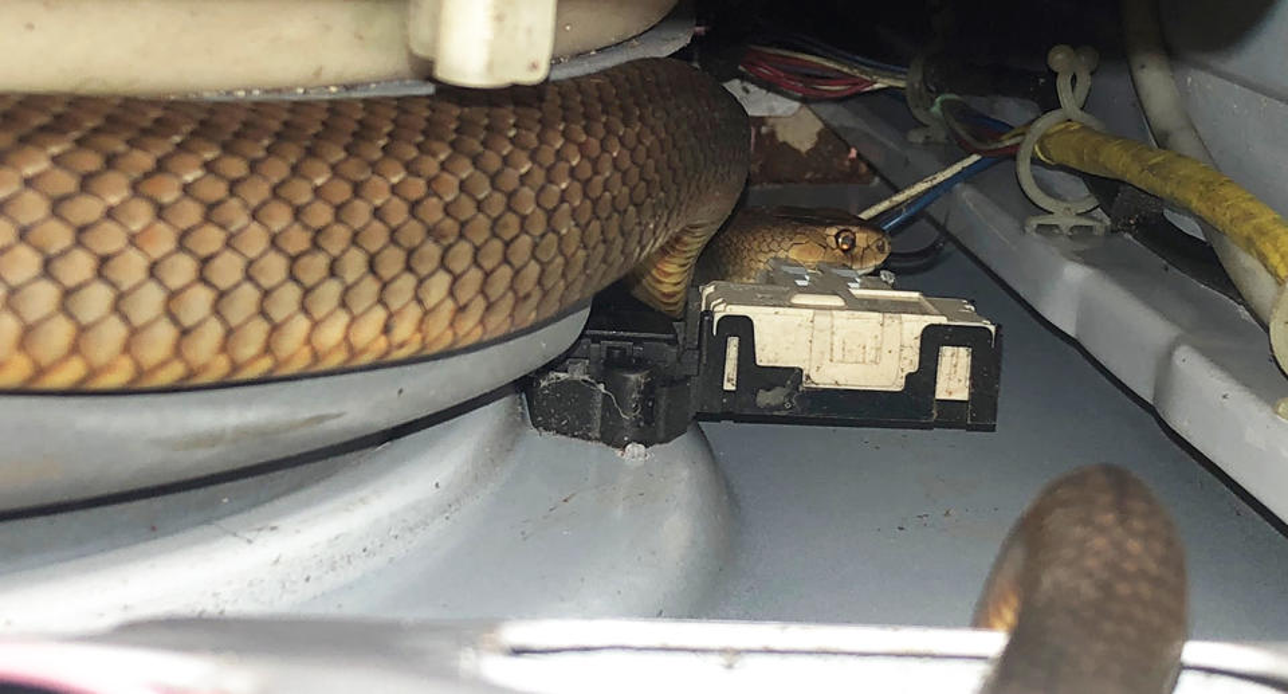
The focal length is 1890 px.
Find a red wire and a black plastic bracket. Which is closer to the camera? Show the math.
Red wire: at (807, 82), depth ~ 56.5 cm
Black plastic bracket: at (690, 383), depth ~ 36.8 cm
Compare the depths: 36.8 < 56.5
Answer: black plastic bracket
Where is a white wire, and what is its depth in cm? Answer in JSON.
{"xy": [918, 188], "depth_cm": 49.7}
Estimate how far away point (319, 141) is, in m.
0.31
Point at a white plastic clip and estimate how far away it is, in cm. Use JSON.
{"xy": [1067, 112], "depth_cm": 44.3}
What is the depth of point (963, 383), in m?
0.38
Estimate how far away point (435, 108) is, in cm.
32.9
